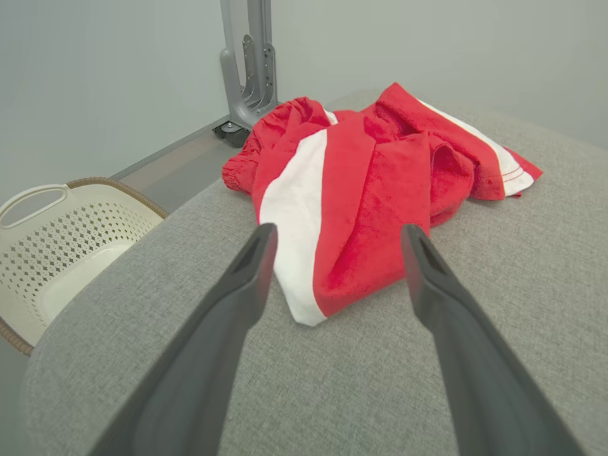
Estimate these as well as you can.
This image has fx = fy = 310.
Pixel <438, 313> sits 7.8 centimetres from the camera.
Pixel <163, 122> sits 65.5 centimetres from the camera.
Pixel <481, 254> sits 20.0 centimetres from the camera.
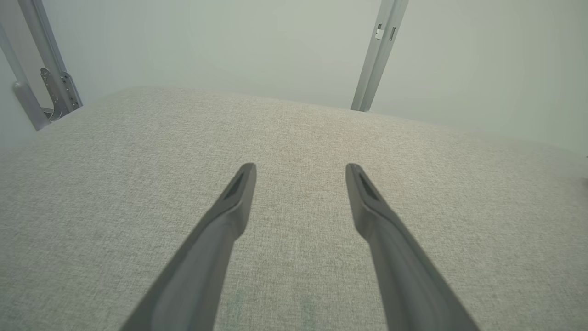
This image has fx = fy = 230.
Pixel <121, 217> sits 18.0 centimetres from the camera.
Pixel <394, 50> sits 63.3 centimetres from the camera.
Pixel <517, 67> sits 63.6 centimetres from the camera.
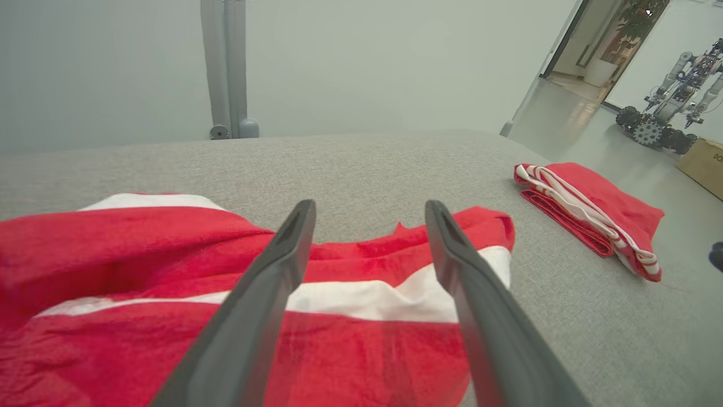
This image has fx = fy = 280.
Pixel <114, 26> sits 40.3 centimetres from the camera.
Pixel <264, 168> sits 23.6 centimetres from the camera.
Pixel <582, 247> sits 27.2 centimetres from the camera.
